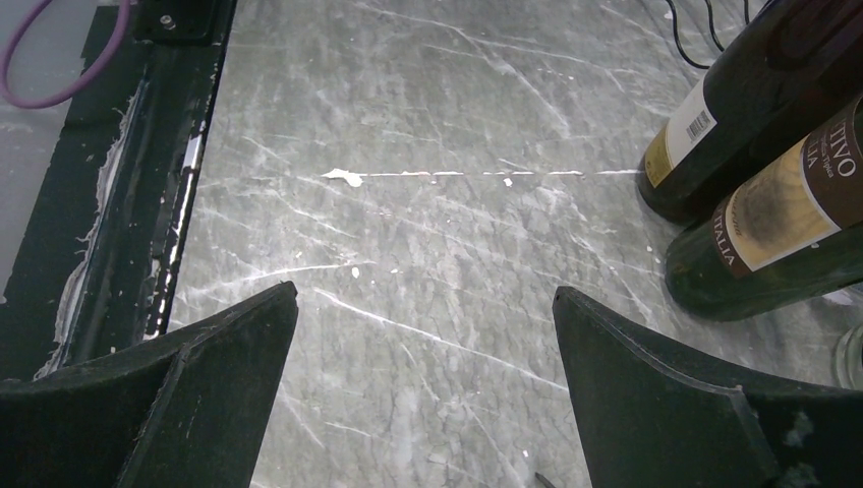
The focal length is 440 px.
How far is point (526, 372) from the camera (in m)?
0.307
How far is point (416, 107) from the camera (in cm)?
39.1
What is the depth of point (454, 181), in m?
0.363
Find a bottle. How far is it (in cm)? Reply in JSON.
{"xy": [771, 254], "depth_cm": 22.9}
